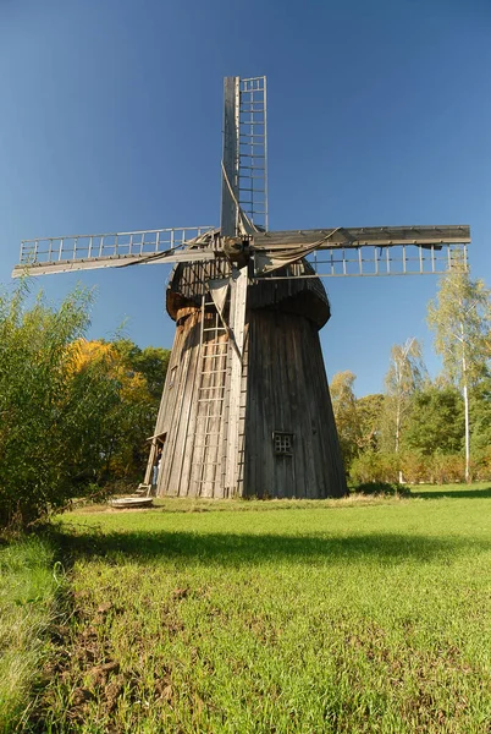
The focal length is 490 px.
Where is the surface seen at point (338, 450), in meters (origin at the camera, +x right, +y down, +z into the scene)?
(3.36, 3.00, 17.77)

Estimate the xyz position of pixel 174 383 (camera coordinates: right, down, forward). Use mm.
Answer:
(-2552, 589, 17672)

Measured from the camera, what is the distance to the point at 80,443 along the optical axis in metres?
6.16

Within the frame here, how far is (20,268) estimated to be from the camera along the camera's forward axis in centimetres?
1650

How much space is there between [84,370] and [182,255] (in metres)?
9.31

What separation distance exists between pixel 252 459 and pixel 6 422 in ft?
31.9

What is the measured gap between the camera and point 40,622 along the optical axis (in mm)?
2963

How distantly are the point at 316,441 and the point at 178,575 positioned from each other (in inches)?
469

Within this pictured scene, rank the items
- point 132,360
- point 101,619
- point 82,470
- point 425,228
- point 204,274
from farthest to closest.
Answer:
point 132,360 > point 204,274 > point 425,228 > point 82,470 > point 101,619

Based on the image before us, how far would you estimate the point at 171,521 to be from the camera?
952 centimetres

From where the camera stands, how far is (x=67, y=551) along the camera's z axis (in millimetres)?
5738

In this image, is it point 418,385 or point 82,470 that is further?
point 418,385

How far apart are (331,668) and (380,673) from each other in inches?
9.6

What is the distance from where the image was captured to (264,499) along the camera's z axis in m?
14.1

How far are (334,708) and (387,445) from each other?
37706 millimetres

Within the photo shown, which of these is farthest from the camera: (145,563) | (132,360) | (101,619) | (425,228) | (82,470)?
(132,360)

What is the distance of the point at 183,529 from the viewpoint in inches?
327

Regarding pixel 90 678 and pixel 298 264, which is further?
pixel 298 264

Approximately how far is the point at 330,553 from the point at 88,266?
13.8m

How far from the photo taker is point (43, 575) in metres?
3.90

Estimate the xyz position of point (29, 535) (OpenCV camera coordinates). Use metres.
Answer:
(-2.54, 1.98, 5.82)

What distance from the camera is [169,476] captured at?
15.8 m

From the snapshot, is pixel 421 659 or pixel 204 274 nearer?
pixel 421 659
